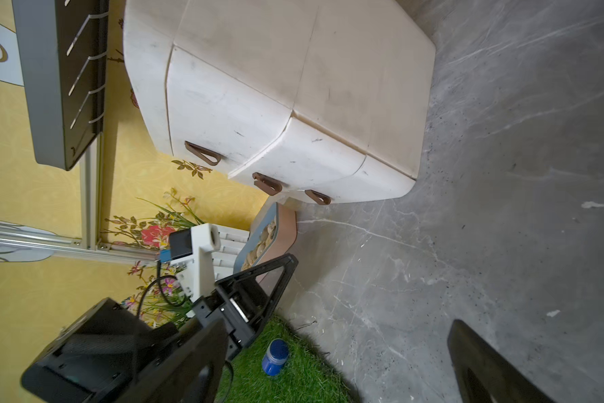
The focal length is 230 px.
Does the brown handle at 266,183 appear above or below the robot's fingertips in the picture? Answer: above
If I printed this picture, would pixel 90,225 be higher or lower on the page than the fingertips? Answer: higher
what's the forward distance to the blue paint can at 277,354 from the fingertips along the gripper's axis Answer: 0.143 m
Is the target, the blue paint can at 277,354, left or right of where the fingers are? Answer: left
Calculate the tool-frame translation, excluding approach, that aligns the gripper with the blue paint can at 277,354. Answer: left by 0.083 m; down by 0.250 m
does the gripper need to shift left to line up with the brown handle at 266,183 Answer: yes
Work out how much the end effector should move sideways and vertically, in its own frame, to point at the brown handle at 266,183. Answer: left by 0.093 m; down by 0.034 m
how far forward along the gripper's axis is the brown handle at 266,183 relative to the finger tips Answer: 0.225 m
